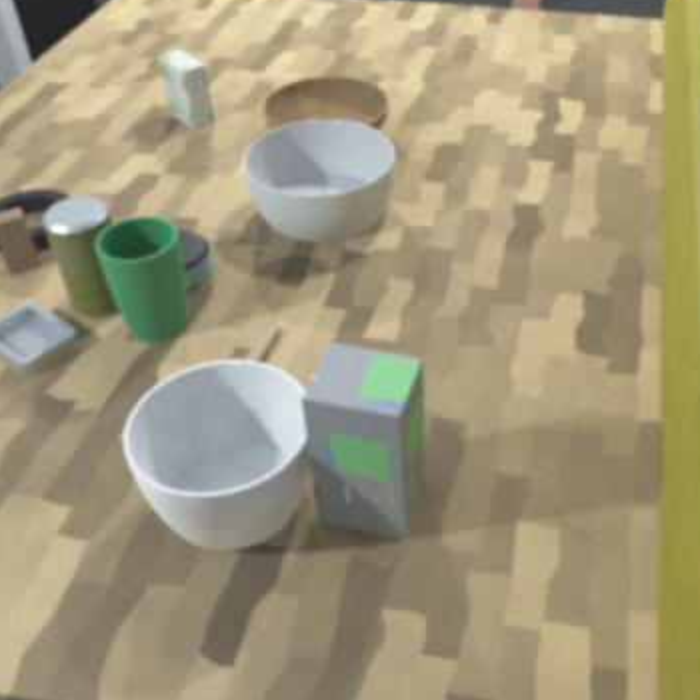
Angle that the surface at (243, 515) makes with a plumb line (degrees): 7 deg
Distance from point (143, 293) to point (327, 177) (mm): 378mm
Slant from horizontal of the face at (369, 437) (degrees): 90 deg
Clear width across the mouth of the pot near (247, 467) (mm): 148mm
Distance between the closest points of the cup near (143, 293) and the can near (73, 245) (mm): 9mm
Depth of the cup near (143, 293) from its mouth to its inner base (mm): 109mm
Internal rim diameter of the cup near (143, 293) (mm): 74mm
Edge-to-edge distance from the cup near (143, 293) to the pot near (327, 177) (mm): 149mm
